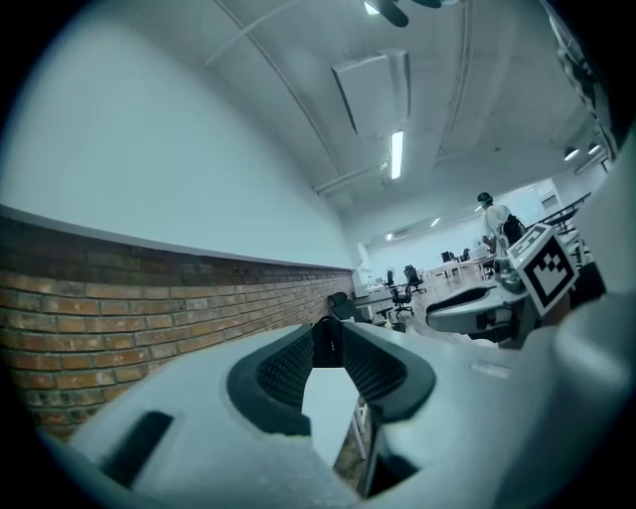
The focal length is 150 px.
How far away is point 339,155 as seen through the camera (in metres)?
2.320

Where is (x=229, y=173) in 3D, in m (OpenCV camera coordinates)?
(-0.580, -0.488, 0.784)

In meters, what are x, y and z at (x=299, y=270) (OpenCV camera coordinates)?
(-0.233, 0.197, 1.519)

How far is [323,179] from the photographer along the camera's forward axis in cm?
264.1

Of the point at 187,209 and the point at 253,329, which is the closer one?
the point at 187,209

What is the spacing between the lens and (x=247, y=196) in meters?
0.908

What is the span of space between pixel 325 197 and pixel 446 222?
17.435ft

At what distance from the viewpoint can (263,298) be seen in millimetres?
970

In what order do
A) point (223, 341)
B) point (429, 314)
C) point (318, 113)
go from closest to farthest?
1. point (429, 314)
2. point (223, 341)
3. point (318, 113)

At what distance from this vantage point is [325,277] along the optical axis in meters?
2.119

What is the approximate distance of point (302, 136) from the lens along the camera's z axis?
173.7 cm

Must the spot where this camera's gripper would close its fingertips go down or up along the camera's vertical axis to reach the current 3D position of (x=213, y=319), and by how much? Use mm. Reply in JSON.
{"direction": "down", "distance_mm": 281}

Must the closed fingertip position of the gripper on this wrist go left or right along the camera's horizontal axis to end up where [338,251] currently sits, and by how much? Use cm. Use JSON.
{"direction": "right", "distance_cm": 28.4}

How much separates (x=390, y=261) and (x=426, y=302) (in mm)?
2290

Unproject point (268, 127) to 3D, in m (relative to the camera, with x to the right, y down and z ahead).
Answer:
(-0.657, -1.525, 1.473)

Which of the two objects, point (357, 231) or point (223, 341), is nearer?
point (223, 341)

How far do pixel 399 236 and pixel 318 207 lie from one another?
453.4 cm

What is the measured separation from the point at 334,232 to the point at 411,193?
2.332 meters

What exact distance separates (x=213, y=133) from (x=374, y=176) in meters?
2.878

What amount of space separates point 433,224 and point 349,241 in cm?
409.8

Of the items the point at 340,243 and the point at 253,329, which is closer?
the point at 253,329

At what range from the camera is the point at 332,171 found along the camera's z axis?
251.9cm

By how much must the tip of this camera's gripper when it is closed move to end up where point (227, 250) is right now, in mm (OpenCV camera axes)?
(-477, -62, 556)

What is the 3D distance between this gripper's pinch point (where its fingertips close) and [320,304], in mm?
1704

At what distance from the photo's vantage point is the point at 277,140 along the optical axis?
161.4 centimetres

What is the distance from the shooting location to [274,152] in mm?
1455

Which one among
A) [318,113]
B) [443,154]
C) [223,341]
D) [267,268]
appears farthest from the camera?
[443,154]
